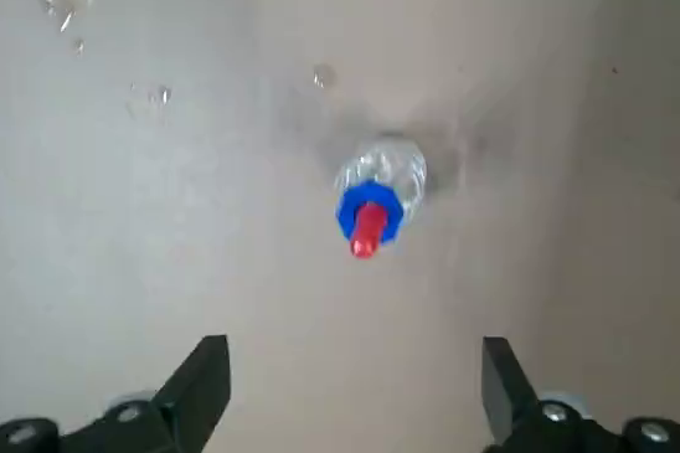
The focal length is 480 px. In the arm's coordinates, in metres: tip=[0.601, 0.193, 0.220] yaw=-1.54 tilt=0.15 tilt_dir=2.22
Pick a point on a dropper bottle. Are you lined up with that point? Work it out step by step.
Dropper bottle: pixel (377, 194)
Going straight down, the gripper lands at: (393, 240)
Gap right in the picture ≈ -0.008 m
Gap up in the picture ≈ 0.026 m
Picture right, in the arm's axes = (cos(yaw), sin(yaw)) = (cos(-1.54), sin(-1.54)) = (0.031, -1.000)
Picture up, in the arm's axes = (-sin(yaw), cos(yaw)) = (1.000, 0.031)
Move = gap right * picture right + gap up * picture up = -0.008 * (0.031, -1.000) + 0.026 * (1.000, 0.031) = (0.026, 0.009) m
New position = tip + move = (0.601, 0.193) + (0.026, 0.009) = (0.627, 0.202) m
Length of the move = sqrt(0.026^2 + 0.009^2) = 0.028 m
Lined up (within 0.02 m)? 0.028 >= 0.02, so no
